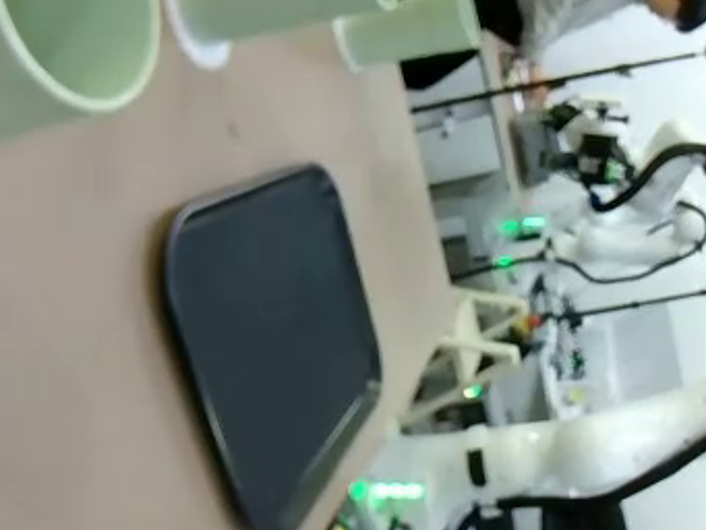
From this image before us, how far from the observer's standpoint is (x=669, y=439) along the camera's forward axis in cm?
95.0

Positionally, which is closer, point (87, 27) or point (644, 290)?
point (87, 27)

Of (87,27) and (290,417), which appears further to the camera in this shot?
(290,417)

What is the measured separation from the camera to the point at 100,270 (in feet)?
1.474

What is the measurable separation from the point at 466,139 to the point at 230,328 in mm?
2698

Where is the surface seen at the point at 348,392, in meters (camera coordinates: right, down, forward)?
(-0.006, 0.128, 0.755)

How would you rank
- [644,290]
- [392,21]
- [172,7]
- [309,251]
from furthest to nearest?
[644,290], [392,21], [309,251], [172,7]

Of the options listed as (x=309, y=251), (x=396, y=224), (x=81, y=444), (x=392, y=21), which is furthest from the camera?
(x=396, y=224)

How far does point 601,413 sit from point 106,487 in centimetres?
76.2

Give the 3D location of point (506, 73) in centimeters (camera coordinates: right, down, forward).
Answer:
(50.3, -64.6, 245.1)

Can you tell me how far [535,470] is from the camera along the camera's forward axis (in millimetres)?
1037

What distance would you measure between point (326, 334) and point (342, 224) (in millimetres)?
129

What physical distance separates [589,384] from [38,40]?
2.567m

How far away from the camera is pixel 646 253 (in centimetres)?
239.4

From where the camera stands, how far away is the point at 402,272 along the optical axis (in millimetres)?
1001

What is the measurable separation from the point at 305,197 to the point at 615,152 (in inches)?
24.89

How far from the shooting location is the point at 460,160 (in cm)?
319.5

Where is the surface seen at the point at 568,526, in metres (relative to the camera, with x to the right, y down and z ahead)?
(0.965, 1.208, 3.230)

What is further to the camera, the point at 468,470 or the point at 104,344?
the point at 468,470

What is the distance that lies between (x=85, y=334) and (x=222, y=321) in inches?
5.88

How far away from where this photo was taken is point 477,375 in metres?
2.228

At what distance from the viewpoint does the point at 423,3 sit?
87.3cm

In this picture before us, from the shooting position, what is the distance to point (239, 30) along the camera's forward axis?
1.934 feet
